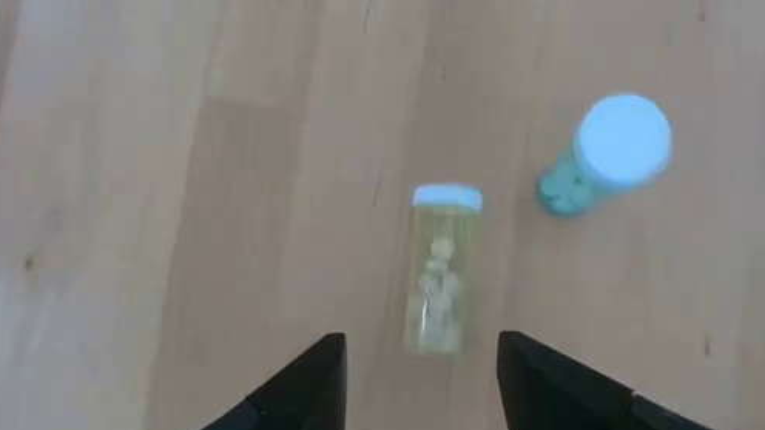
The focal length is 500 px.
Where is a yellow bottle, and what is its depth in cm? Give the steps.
Location: (440, 287)
Opposite edges: (435, 353), (449, 184)
Size in the image = sqrt((449 - 435)**2 + (353 - 184)**2) = 170 px
Actual size ~ 6.8 cm
Depth = focal length * actual size / size in the image = 500 * 6.8 / 170 = 20.0 cm
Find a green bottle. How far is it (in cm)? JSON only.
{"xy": [603, 156], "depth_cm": 14.5}
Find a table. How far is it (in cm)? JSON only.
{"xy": [122, 275], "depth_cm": 21.5}
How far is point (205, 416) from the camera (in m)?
0.207
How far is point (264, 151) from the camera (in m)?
0.215
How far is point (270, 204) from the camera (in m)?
0.213
